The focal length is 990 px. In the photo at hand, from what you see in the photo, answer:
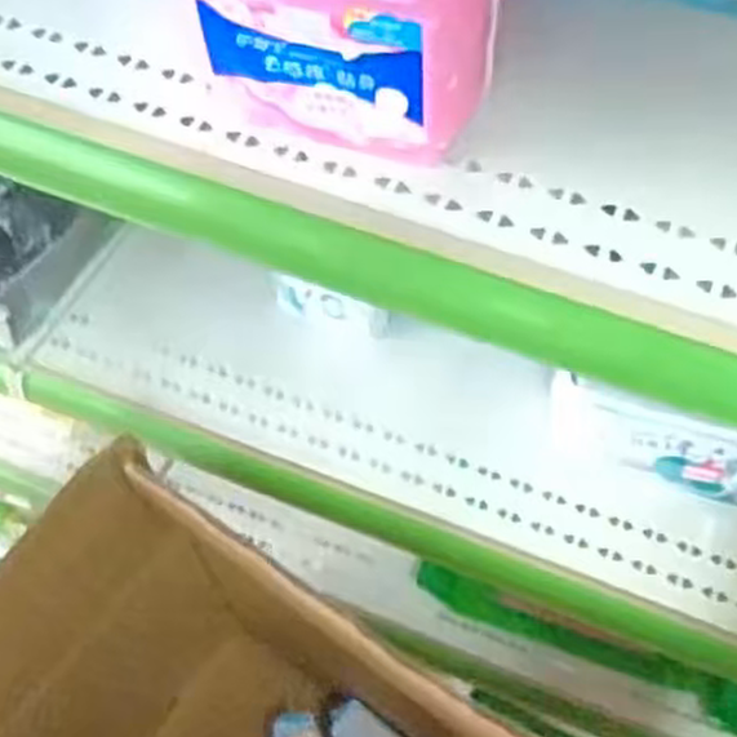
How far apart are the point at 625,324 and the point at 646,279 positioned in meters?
0.021

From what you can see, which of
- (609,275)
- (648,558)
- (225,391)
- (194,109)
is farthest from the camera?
(225,391)

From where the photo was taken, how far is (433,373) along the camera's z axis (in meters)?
0.759

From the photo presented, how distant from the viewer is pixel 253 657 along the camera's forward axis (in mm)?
1055

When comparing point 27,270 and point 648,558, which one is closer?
point 648,558

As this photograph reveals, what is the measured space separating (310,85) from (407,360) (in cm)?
35.5

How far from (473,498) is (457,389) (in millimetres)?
89

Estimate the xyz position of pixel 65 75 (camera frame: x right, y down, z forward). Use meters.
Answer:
(-0.146, -0.142, 0.494)

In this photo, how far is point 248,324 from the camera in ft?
2.597

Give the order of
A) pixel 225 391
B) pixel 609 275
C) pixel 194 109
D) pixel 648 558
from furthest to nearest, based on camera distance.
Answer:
pixel 225 391 → pixel 648 558 → pixel 194 109 → pixel 609 275

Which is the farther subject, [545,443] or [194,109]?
[545,443]

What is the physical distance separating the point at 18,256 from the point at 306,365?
23.3cm

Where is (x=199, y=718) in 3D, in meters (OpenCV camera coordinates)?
(-0.168, 0.352, 1.035)

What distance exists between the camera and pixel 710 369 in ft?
1.336

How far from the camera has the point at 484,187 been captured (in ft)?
1.456

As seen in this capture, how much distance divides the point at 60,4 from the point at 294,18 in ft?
0.590

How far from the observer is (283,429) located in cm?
74.5

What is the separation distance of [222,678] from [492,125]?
75.8 cm

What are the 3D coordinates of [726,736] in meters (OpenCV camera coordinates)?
(0.329, 0.339, 0.897)

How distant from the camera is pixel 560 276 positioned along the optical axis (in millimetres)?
418

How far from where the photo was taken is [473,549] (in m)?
0.702

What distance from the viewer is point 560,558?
2.244 ft
